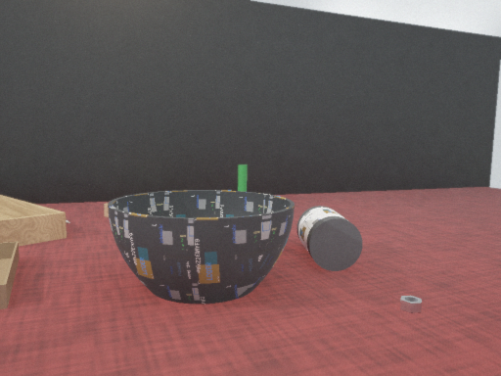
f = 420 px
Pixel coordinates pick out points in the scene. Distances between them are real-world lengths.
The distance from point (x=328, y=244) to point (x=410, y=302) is 0.116 m.
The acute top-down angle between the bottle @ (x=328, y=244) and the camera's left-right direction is 87 degrees.
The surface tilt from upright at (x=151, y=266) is 24 degrees.
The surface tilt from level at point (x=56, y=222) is 90 degrees.
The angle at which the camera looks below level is 7 degrees.
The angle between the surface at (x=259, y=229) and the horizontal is 84 degrees.
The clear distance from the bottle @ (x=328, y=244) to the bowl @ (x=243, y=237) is 0.038 m.
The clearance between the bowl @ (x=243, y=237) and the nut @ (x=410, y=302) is 0.106 m.
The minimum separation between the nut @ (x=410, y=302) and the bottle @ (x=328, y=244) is 0.092 m.
